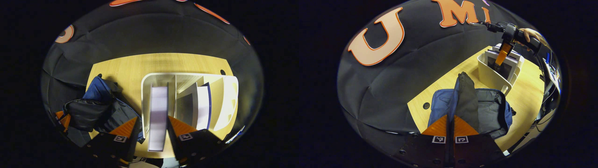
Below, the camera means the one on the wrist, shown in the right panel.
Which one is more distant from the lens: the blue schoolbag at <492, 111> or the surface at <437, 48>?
the surface at <437, 48>
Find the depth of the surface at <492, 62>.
around 12 inches
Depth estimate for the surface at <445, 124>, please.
around 4 inches
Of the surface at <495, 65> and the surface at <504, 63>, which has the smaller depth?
the surface at <504, 63>
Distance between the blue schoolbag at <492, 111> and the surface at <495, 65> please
around 10 inches
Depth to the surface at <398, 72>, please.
around 13 inches
